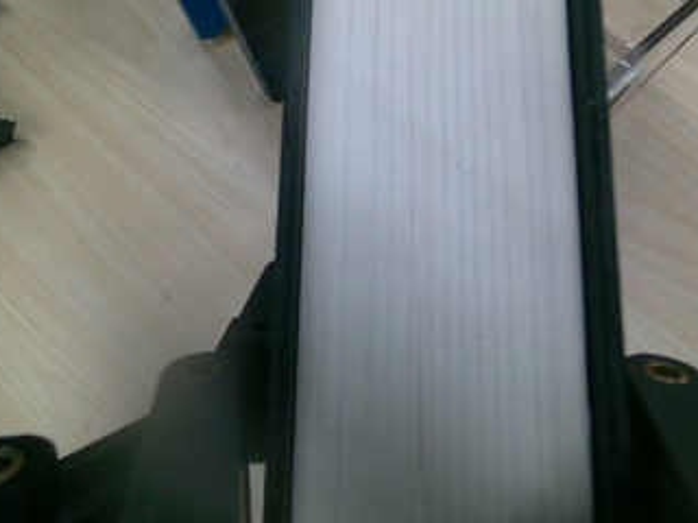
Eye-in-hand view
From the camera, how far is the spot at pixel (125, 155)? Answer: In this image, the depth of the spot at pixel (125, 155) is roughly 28.4 cm.
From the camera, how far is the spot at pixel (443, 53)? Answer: In this image, the depth of the spot at pixel (443, 53) is roughly 7.5 cm.
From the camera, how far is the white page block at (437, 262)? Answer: In this image, the depth of the white page block at (437, 262) is roughly 6.9 cm.
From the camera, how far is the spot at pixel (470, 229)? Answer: In this image, the depth of the spot at pixel (470, 229) is roughly 7.0 cm.
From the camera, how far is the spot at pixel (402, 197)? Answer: In this image, the depth of the spot at pixel (402, 197) is roughly 7.1 cm.
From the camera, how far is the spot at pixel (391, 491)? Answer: In this image, the depth of the spot at pixel (391, 491) is roughly 6.4 cm.
